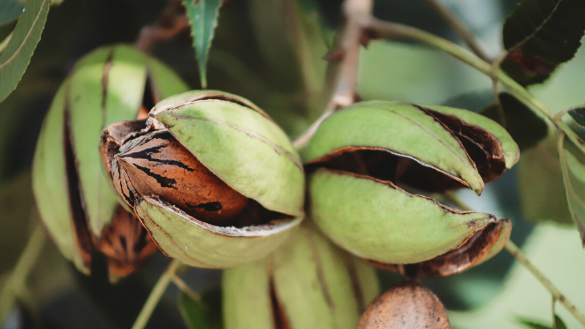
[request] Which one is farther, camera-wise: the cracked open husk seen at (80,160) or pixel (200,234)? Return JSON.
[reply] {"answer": "cracked open husk seen at (80,160)"}
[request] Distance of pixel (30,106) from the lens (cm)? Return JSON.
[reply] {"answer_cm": 24.7}
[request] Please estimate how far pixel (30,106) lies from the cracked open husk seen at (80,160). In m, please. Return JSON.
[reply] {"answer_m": 0.093}
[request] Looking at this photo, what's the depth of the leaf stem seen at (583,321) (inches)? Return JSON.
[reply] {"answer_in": 6.5}
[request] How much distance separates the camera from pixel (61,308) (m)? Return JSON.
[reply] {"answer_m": 0.243}
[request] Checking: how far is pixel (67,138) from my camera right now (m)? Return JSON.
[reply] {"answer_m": 0.173}
